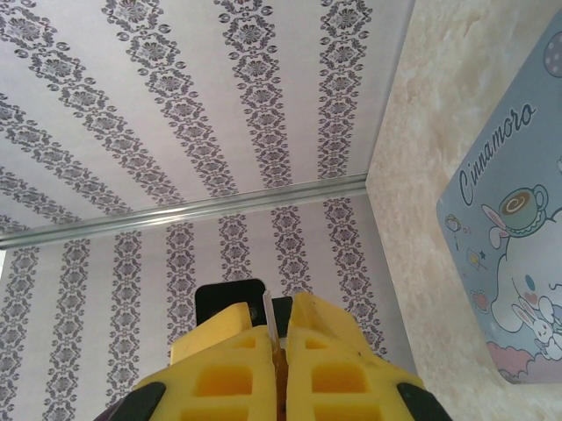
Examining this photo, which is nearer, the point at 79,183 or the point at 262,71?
the point at 262,71

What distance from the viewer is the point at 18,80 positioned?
18.93 inches

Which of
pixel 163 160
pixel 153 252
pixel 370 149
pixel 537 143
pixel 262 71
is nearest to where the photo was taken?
pixel 537 143

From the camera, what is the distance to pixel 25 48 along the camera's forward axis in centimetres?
43.9

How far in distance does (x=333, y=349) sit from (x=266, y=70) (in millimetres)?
520

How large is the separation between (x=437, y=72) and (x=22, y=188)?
0.80 m

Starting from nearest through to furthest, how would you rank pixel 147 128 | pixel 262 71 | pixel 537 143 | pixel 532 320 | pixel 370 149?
1. pixel 537 143
2. pixel 532 320
3. pixel 262 71
4. pixel 147 128
5. pixel 370 149

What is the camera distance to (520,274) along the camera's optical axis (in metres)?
0.18

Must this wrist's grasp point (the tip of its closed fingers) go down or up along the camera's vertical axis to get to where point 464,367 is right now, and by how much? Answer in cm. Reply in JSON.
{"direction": "down", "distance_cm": 16.3}

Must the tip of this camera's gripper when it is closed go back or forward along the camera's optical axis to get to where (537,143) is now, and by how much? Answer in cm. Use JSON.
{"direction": "forward", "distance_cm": 5.9}

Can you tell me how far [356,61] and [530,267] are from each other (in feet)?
1.48

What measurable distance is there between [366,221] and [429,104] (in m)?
0.45

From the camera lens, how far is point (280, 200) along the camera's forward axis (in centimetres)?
87.7

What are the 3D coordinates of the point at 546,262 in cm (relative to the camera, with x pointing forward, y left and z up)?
(16.0, -12.4, -2.3)

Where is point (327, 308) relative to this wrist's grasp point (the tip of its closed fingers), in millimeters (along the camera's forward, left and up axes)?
(17, -14, 5)

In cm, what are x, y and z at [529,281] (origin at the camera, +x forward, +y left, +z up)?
(17.3, -12.6, -3.4)

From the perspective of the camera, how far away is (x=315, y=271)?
0.81 metres

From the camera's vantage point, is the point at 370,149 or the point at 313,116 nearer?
the point at 313,116

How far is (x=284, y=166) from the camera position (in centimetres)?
78.4

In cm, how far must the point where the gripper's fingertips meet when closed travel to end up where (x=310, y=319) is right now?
1.0

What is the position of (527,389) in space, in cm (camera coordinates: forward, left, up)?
(31.5, -22.7, -16.2)

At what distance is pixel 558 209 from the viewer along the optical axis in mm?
147

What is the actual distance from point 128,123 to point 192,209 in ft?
1.06

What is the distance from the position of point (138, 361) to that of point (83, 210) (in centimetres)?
38.0

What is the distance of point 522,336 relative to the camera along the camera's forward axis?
18.8cm

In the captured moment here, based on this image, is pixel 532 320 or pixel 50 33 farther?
pixel 50 33

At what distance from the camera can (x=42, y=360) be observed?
0.78 metres
